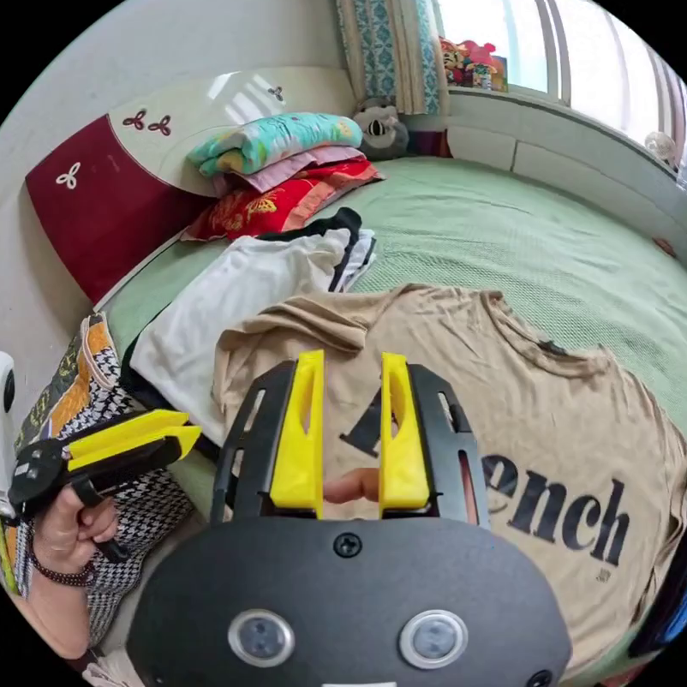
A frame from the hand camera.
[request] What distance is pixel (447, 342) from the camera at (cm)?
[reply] 26.4 centimetres
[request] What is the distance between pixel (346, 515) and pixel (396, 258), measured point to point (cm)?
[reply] 37.3 centimetres
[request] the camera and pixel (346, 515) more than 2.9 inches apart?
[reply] yep
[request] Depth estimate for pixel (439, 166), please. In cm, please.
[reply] 84.1 centimetres
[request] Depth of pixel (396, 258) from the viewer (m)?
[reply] 0.388 metres
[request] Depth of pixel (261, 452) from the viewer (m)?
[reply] 0.069 metres
